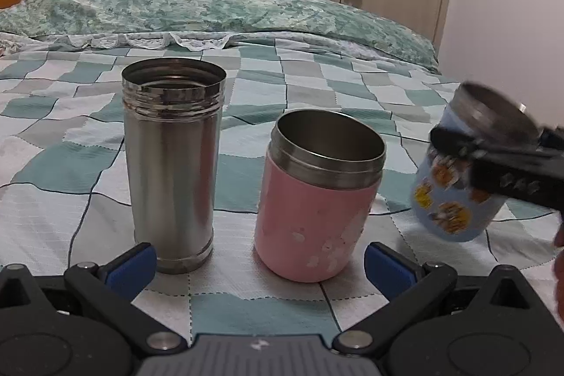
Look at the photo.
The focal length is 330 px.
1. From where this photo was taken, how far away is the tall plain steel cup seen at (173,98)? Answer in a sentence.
It's 0.169 m away.
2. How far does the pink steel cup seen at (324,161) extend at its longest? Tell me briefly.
close to 0.130 m
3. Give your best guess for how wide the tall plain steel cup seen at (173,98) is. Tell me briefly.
Close to 0.058 m.
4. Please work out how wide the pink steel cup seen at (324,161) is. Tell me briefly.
0.074 m wide.
